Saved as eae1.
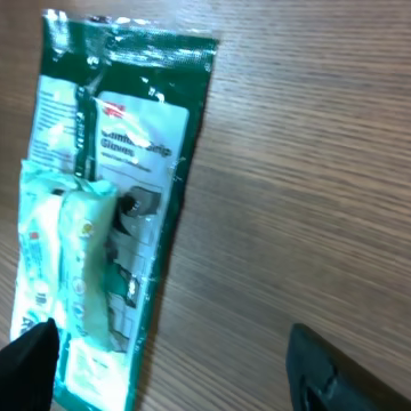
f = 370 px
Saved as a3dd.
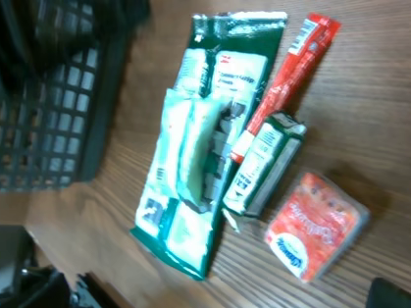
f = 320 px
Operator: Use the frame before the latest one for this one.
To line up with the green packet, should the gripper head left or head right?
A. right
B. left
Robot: B. left
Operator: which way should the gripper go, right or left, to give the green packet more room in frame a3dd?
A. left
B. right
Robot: A. left
